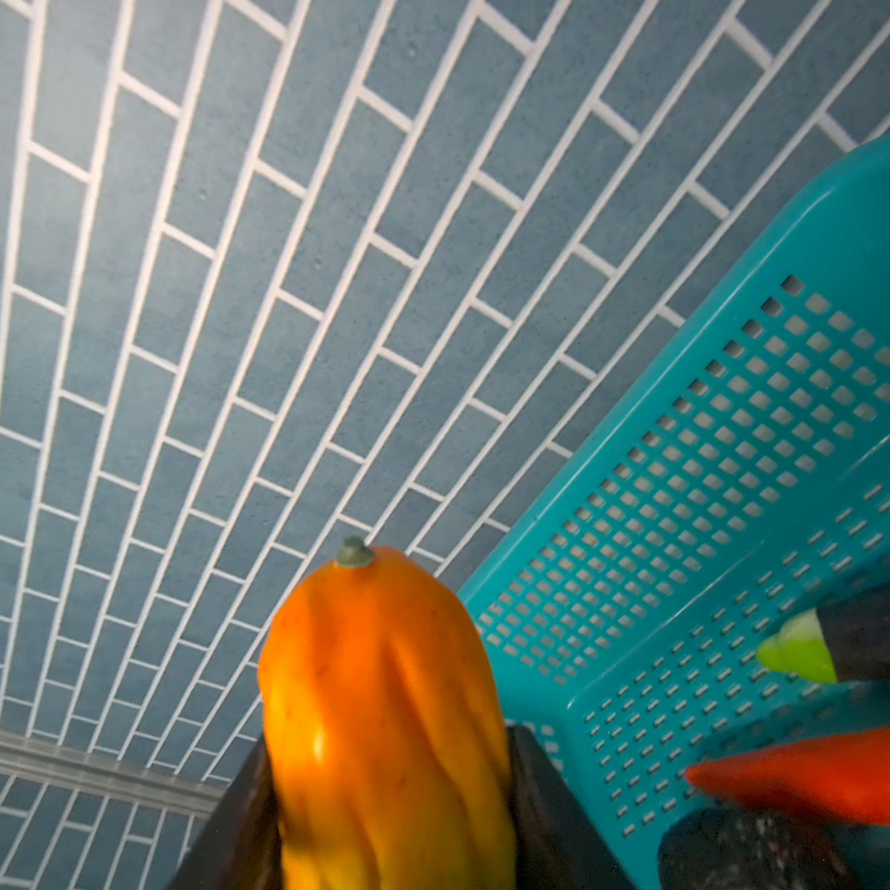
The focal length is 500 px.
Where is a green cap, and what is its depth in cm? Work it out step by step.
Pixel: (796, 650)
Endpoints: (765, 665), (825, 644)
Apparent size = √((825 − 765)² + (665 − 644)²) = 64 px
Real size ≈ 3.0 cm
Depth = focal length × real size ÷ apparent size = 500 × 3.0 ÷ 64 = 23.4 cm
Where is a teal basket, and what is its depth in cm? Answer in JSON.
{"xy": [855, 421], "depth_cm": 24.2}
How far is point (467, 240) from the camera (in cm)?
34.0
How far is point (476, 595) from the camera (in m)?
0.330
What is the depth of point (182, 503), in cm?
46.3
